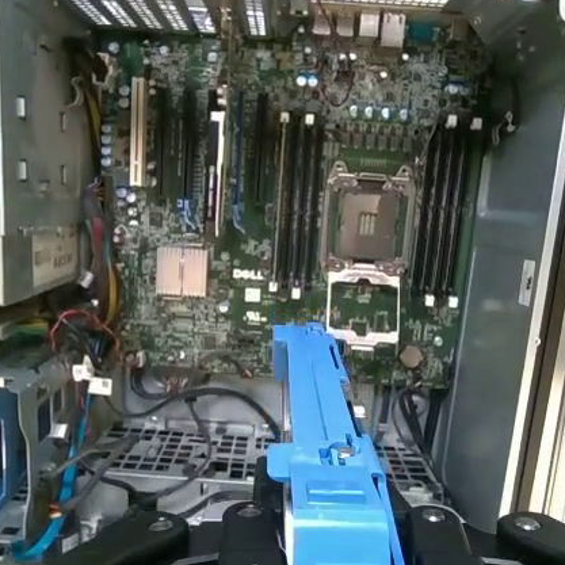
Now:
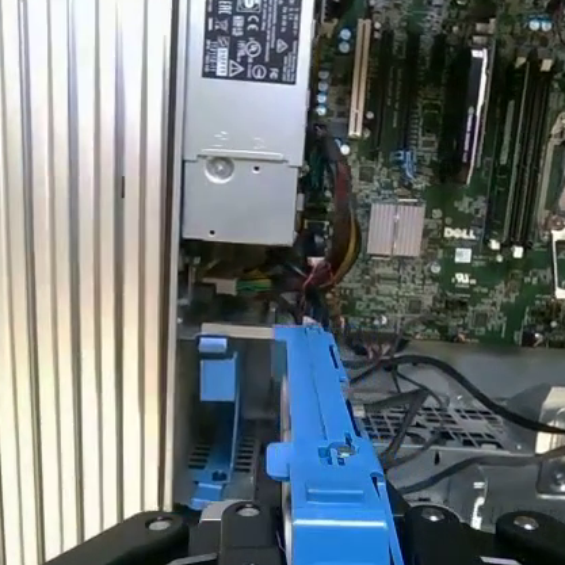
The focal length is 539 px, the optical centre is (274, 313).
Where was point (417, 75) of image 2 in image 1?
[197, 126]
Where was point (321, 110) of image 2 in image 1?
[106, 161]
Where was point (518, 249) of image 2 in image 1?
[295, 291]
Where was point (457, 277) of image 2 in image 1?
[248, 315]
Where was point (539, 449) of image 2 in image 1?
hidden
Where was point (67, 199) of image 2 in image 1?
out of view
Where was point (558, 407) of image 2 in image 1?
hidden
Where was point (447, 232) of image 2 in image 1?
[236, 273]
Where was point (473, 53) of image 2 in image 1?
[210, 116]
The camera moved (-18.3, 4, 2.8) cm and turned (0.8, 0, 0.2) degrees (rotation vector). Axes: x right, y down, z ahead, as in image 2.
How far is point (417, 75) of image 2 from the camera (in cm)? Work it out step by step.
In image 1: (197, 126)
Lens distortion: small
With the camera's turn undone = (197, 126) rotated by (-0.8, 0, -0.2) degrees = (197, 135)
Shift in x = 197 - 417 = -220 px
Pixels from centre = 197 - 274 = -77 px
Depth = (focal length * move right - pixels from centre * move ahead) / shift = (539 * (-18.3) - (-77) * 2.8) / (-220) = (-9863.7 - (-215.6)) / (-220) = -9648.1 / (-220) = 43.9 cm
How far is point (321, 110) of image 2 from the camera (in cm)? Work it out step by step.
In image 1: (106, 161)
Lens distortion: small
With the camera's turn undone = (106, 161) rotated by (-0.8, 0, -0.2) degrees = (106, 170)
Shift in x = 106 - 321 = -215 px
Pixels from centre = 106 - 274 = -168 px
Depth = (focal length * move right - pixels from centre * move ahead) / shift = (539 * (-18.3) - (-168) * 2.8) / (-215) = (-9863.7 - (-470.4)) / (-215) = -9393.3 / (-215) = 43.7 cm
